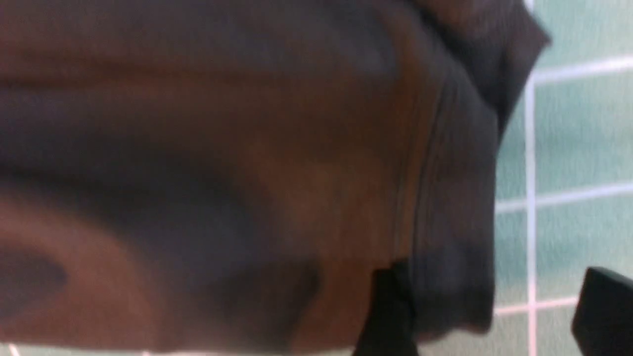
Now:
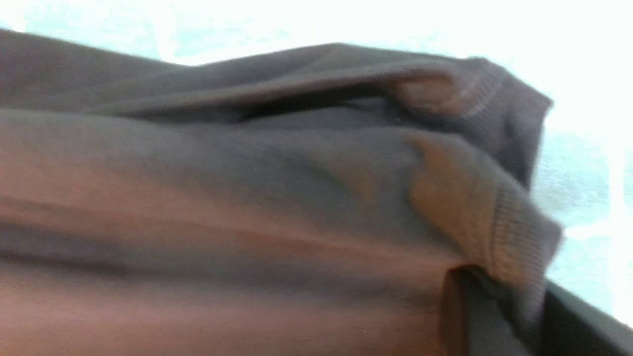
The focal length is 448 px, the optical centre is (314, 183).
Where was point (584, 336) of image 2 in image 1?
on the gripper
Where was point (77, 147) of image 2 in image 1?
out of view
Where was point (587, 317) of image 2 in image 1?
on the gripper
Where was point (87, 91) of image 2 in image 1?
out of view
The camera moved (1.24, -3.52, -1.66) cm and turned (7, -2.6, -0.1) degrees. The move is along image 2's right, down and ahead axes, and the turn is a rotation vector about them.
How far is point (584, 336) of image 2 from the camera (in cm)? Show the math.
Same point in image 1: it moves with the camera, so can't triangulate
Depth ≈ 9.0 cm
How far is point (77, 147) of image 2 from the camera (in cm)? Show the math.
Same point in image 1: out of view, so can't triangulate
Depth ≈ 12.6 cm
